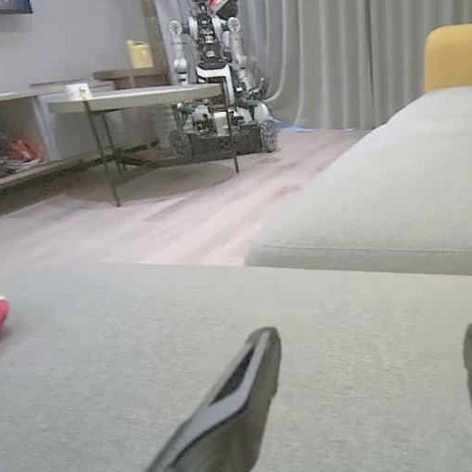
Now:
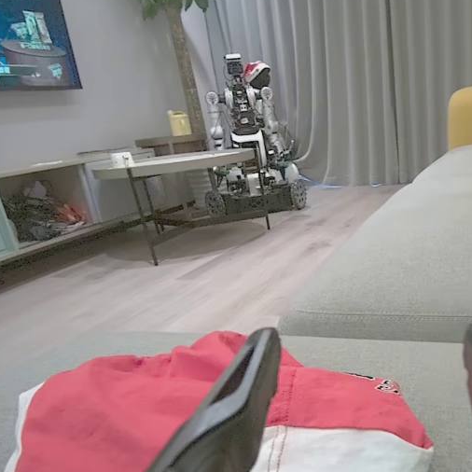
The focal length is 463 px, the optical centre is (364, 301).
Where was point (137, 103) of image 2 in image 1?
[93, 31]
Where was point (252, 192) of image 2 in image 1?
[219, 132]
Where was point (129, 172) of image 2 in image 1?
[86, 105]
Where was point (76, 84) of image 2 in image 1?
[26, 8]
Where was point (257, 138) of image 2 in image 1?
[224, 73]
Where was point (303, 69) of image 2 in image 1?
[273, 0]
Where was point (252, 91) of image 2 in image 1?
[218, 22]
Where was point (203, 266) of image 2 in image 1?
[169, 208]
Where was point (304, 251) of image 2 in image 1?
[274, 194]
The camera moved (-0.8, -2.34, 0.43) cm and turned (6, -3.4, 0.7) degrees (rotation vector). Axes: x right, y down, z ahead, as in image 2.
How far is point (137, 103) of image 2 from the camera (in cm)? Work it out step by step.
In image 1: (93, 31)
Lens distortion: too large to triangulate
Depth ≈ 303.1 cm
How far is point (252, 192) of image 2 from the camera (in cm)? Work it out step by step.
In image 1: (219, 132)
Lens distortion: small
Without the rotation = (219, 132) rotated by (-6, 3.4, -0.7) degrees = (251, 189)
Shift in y = 189 - 192 = -3 px, too small to triangulate
Depth ≈ 304.0 cm
